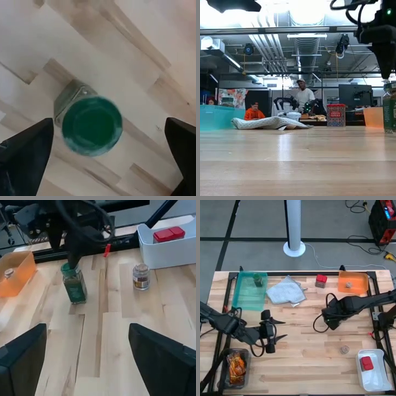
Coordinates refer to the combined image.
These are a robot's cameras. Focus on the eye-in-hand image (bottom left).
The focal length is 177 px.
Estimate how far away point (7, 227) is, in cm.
355.1
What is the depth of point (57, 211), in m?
0.296
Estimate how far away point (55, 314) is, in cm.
46.8
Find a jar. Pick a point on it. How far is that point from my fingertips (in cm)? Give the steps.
Where the fingertips would meet: at (88, 330), depth ≈ 11.0 cm
Jar: at (74, 284), depth ≈ 42.9 cm
Forward = object depth - fingertip depth = 42.9 - 11.0 = 31.9 cm
Right of the fingertips ≈ -0.4 cm
Down from the fingertips ≈ -5.6 cm
Straight-line distance = √(forward² + right² + down²) = √(31.9² + (-0.4)² + (-5.6)²) = 32.4 cm
